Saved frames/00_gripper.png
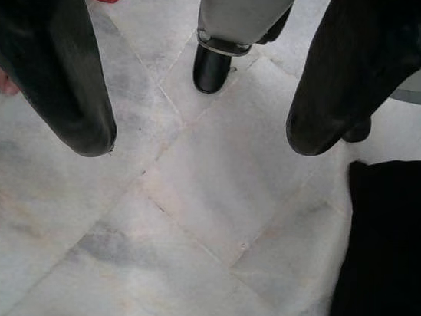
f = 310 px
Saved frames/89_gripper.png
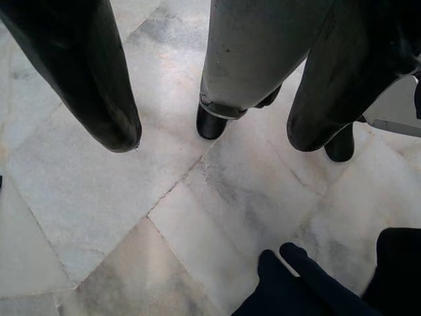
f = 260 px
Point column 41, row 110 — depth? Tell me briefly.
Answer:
Depth: 58.7 centimeters.
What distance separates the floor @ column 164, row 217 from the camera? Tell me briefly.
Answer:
58.2 centimeters from the camera.
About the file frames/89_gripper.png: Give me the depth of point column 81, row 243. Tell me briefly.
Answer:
Roughly 57.2 centimeters from the viewpoint.
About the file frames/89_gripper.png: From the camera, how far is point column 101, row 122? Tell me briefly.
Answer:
Somewhere near 7.4 centimeters.
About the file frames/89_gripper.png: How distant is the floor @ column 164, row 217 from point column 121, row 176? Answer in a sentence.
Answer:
My estimate is 13.2 centimeters.
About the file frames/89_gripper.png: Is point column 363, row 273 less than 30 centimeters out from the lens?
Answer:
No
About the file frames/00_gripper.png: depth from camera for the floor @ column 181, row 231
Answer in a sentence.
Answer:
The depth is 63.9 centimeters.
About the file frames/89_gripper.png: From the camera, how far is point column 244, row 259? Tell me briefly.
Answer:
Estimated at 58.5 centimeters.
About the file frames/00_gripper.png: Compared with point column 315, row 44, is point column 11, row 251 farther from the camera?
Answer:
Yes
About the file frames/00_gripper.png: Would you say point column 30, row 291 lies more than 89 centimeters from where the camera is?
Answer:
No
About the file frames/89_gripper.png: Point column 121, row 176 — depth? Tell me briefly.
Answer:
58.4 centimeters from the camera.
